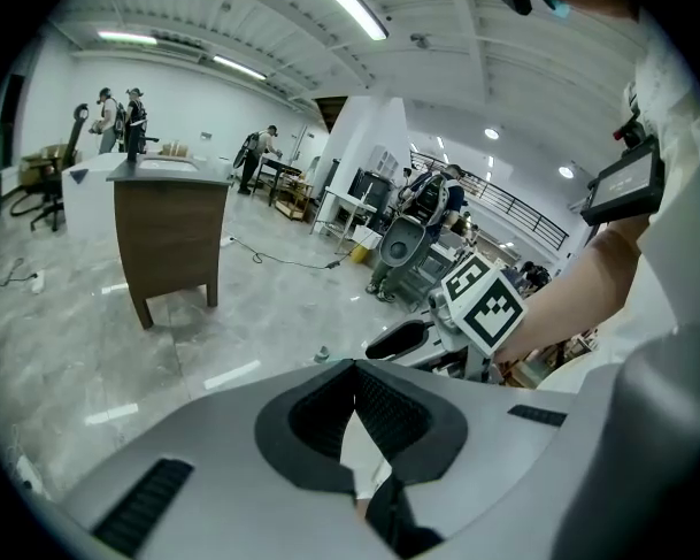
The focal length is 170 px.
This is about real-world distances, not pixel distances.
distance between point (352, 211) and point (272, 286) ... 1.5 meters
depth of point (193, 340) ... 0.7 meters
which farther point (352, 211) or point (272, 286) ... point (352, 211)
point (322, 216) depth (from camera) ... 2.8 meters
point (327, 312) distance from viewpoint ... 1.4 meters
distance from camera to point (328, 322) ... 1.3 meters
